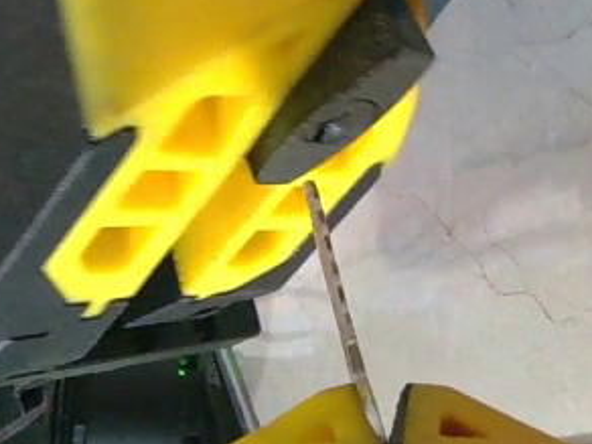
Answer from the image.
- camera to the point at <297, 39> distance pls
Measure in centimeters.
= 9.7
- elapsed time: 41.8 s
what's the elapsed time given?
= The elapsed time is 41.8 s.
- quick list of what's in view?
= Yellow slotted part, dark block, thin strip, gripper fingertips, cracked pale surface, dark equipment
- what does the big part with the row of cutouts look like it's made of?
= It looks like molded or printed plastic.
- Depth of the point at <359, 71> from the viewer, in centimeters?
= 9.8
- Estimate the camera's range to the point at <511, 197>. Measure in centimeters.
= 20.4
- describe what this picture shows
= A wrist-camera view of yellow gripper fingertips at the bottom edge by a thin, marked strip, with a larger yellow and black mechanism above it and a cracked pale surface behind.
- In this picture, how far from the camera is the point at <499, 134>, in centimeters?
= 21.1
